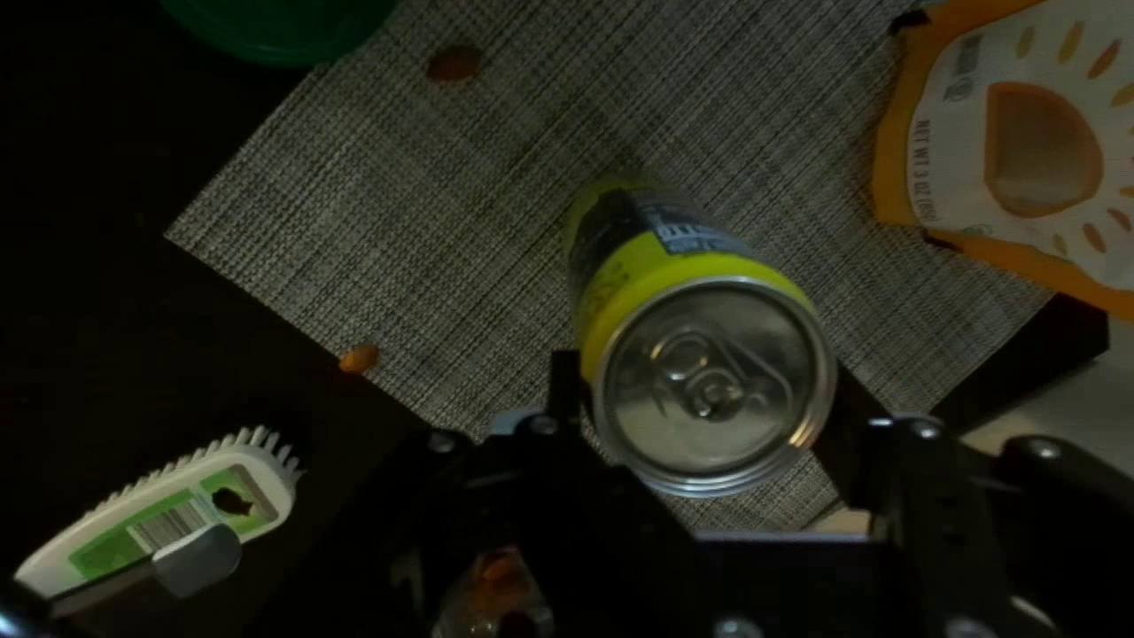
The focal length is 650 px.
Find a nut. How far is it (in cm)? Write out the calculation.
Location: (358, 360)
Edge pixels: (343, 371), (379, 347)
Apparent span = √((379 − 343)² + (371 − 347)²) = 43 px
Actual span ≈ 1.9 cm
Distance from the camera = focal length × actual span ÷ apparent span = 650 × 1.9 ÷ 43 = 28.7 cm
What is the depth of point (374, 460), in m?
0.296
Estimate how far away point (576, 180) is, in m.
0.270
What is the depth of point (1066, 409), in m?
0.388
